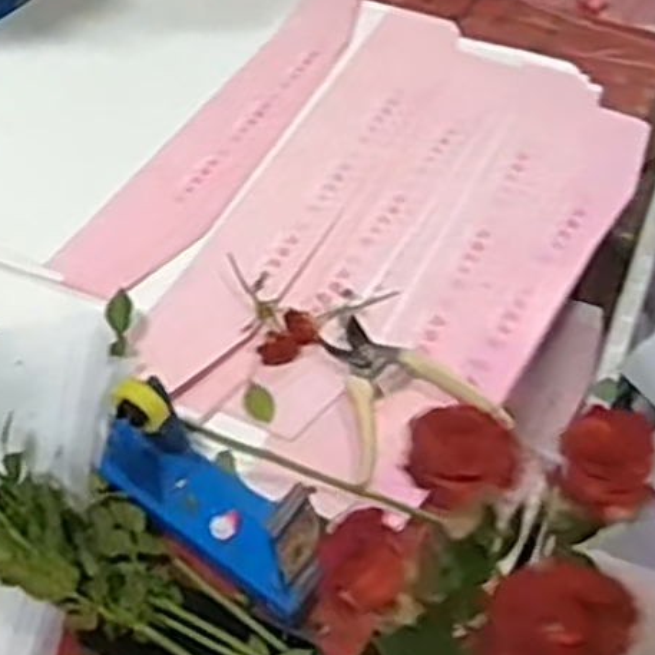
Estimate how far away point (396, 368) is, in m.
0.805
